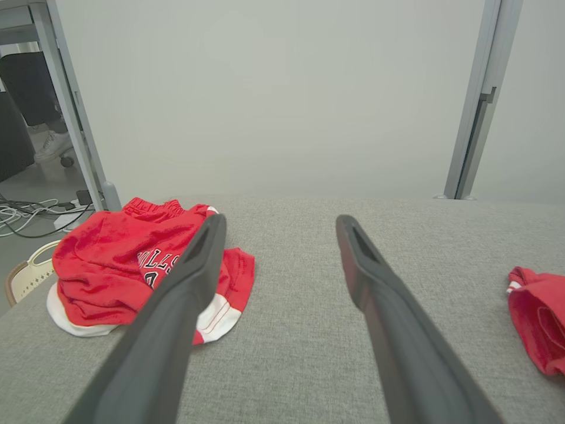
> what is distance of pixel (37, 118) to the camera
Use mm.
1598 mm from the camera.
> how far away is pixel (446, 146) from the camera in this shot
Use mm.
Somewhere near 674 mm.
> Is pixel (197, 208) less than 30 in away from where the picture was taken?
Yes
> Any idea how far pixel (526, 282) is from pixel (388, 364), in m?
0.258 m
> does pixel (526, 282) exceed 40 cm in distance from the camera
No
